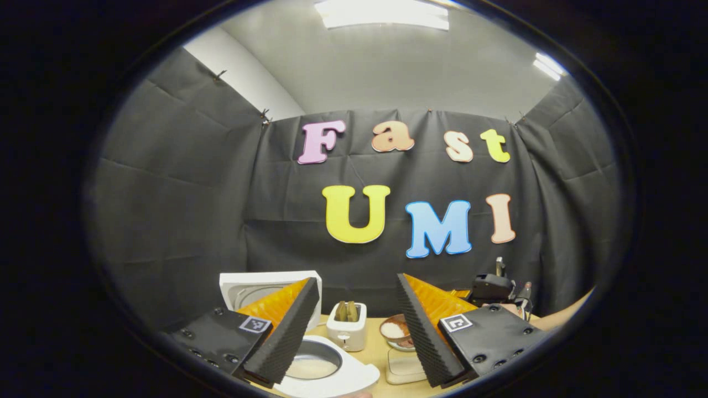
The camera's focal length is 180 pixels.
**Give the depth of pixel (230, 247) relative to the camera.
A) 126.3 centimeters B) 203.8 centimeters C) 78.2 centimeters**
C) 78.2 centimeters

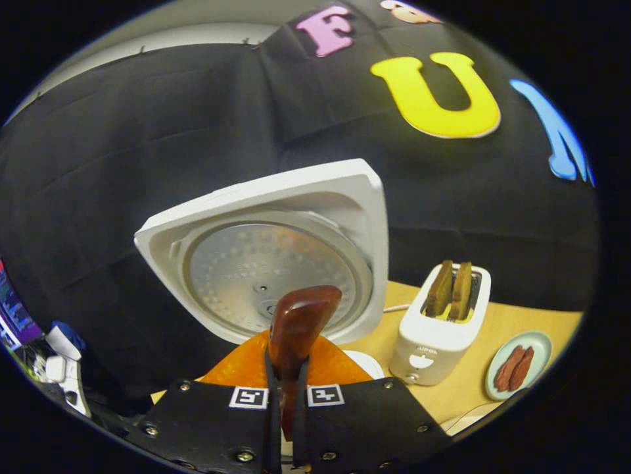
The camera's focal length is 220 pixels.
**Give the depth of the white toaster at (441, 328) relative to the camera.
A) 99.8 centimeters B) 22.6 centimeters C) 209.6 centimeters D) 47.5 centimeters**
B) 22.6 centimeters

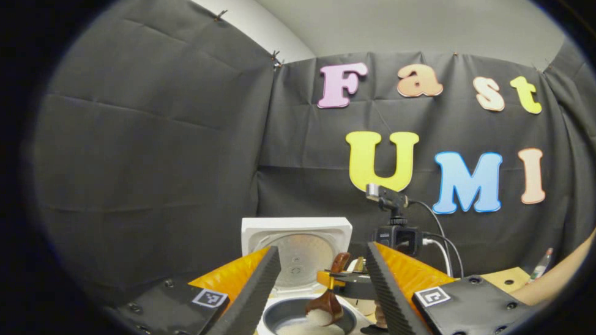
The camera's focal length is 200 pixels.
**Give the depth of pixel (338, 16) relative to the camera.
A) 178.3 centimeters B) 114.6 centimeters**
A) 178.3 centimeters

